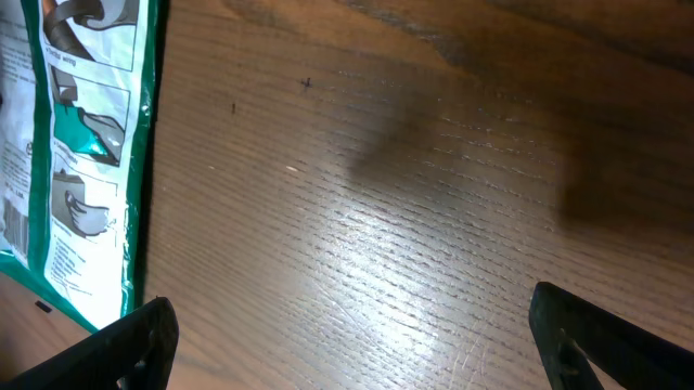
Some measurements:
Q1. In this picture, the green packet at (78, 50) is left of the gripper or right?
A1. left

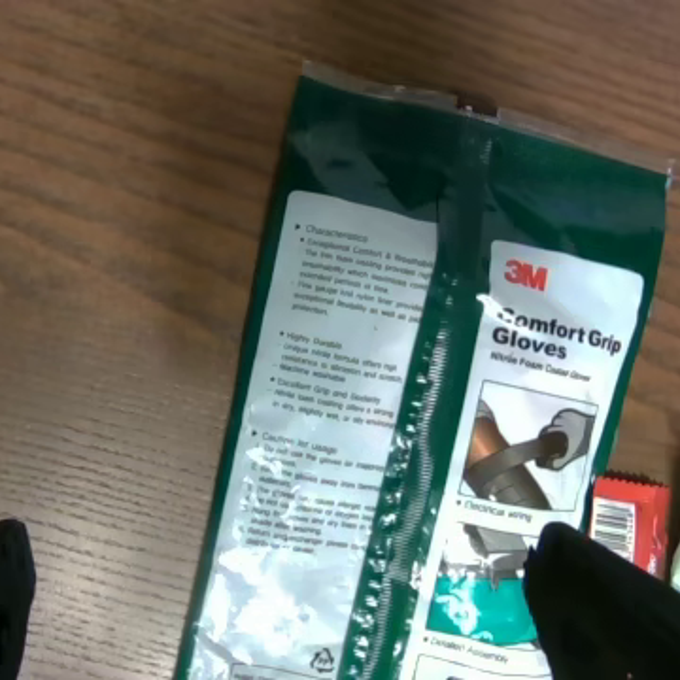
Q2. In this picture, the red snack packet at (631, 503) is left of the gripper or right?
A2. right

